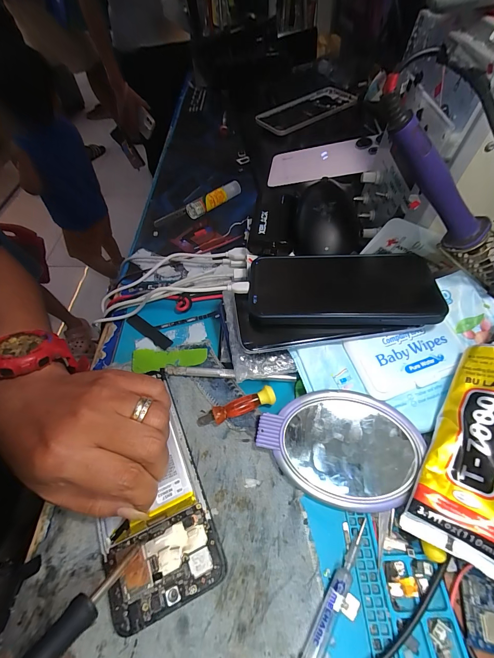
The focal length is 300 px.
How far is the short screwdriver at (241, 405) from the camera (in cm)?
25.1
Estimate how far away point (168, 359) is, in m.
0.282
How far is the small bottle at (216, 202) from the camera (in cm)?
42.4
